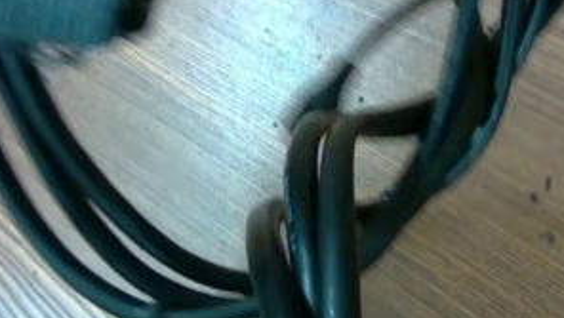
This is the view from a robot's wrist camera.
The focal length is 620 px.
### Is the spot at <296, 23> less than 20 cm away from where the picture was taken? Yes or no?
No.

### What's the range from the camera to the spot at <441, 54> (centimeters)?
About 34.4 cm from the camera.

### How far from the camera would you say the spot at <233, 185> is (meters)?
0.372 m or so.

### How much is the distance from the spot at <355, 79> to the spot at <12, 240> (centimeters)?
25.4 cm or so.

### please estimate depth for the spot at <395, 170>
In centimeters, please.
Looks like 33.6 cm.

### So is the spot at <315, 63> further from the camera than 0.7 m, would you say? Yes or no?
No.

